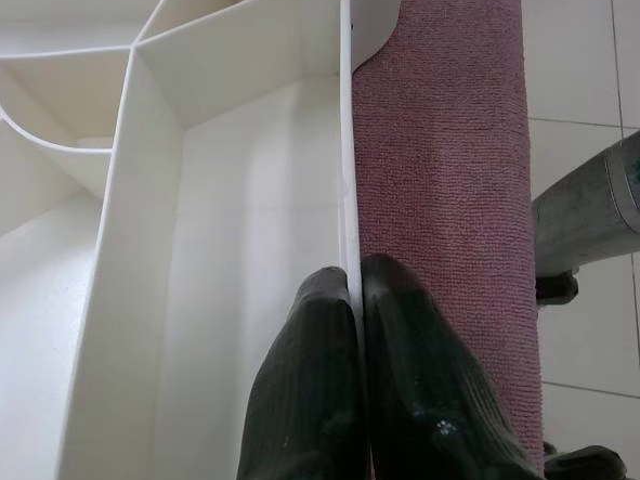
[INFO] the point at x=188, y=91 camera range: 153 mm
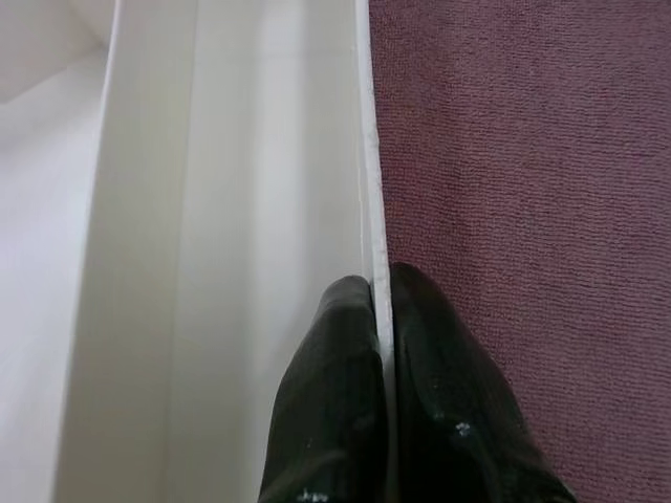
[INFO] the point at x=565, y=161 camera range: 129 mm
